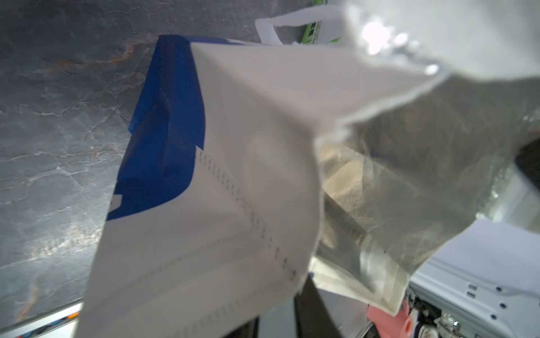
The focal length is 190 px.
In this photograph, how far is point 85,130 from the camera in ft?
0.689

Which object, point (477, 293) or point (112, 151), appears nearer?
point (112, 151)

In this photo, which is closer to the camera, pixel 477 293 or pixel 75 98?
pixel 75 98

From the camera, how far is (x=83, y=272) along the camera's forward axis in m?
0.226

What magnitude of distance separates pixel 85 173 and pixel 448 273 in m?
0.487

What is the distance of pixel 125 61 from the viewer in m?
0.223

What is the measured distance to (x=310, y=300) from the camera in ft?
0.235

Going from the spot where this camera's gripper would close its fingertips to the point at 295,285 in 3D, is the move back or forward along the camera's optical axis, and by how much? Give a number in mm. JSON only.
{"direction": "back", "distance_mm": 23}

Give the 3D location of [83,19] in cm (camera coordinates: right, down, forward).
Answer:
(-19.8, -14.5, 19.9)

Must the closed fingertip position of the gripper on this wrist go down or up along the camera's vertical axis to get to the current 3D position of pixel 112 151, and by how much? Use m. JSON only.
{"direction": "up", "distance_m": 0.067}

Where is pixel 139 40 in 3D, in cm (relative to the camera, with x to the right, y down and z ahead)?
(-16.0, -14.2, 22.8)

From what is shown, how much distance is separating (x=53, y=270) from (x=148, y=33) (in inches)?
10.86

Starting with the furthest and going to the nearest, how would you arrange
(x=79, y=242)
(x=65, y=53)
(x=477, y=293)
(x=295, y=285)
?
1. (x=477, y=293)
2. (x=79, y=242)
3. (x=65, y=53)
4. (x=295, y=285)

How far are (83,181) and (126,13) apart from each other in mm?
187

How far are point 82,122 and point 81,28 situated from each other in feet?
0.296

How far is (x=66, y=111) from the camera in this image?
200 millimetres

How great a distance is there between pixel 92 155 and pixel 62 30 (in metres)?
0.119

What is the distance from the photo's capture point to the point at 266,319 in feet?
0.214

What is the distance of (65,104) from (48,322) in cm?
23.0

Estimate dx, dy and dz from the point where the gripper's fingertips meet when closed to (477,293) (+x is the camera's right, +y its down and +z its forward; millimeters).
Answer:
(269, 106, 152)

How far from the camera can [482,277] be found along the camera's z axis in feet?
0.849

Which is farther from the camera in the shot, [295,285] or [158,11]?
[158,11]

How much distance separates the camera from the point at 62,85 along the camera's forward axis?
196mm

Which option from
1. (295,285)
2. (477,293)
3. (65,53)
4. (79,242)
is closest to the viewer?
(295,285)

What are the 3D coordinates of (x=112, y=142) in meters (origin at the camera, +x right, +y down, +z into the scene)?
(-0.190, -0.027, 0.225)

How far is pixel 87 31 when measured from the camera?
202mm

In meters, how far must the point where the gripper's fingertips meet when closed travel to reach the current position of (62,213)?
0.257
